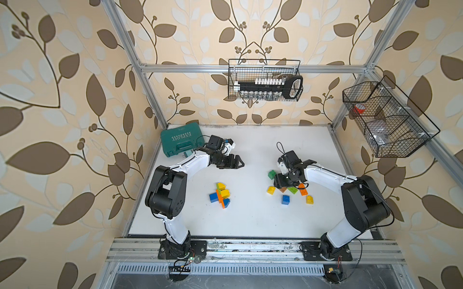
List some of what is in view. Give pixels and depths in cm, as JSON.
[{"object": "orange lego brick", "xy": [221, 199], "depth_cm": 87.2}, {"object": "small blue lego brick", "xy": [214, 197], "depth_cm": 88.4}, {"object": "yellow lego brick on assembly", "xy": [225, 193], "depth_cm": 89.6}, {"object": "yellow lego brick", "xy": [309, 199], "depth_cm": 87.8}, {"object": "red object in basket", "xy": [358, 108], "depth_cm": 89.5}, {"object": "green plastic tool case", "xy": [176, 141], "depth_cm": 108.9}]
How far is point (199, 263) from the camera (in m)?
0.723
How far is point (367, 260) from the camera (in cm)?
74.2
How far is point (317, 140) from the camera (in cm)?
116.2
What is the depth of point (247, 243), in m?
0.779
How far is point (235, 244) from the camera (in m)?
0.777
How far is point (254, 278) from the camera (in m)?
0.695
